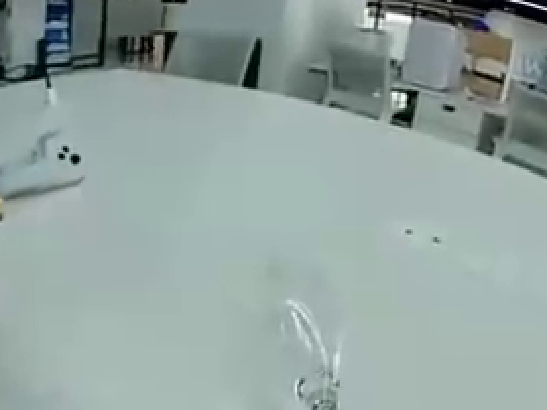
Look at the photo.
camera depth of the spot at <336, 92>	2619 millimeters.
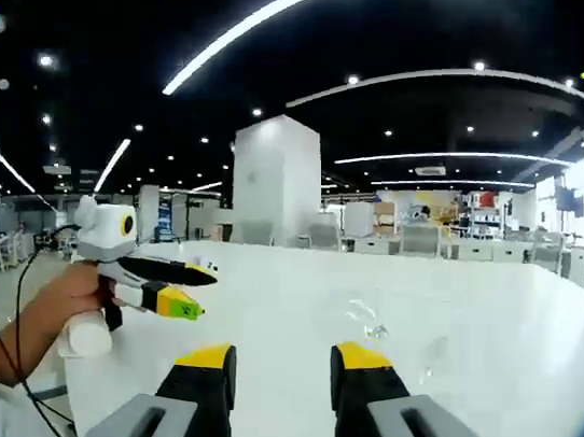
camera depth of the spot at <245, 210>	3364 millimeters.
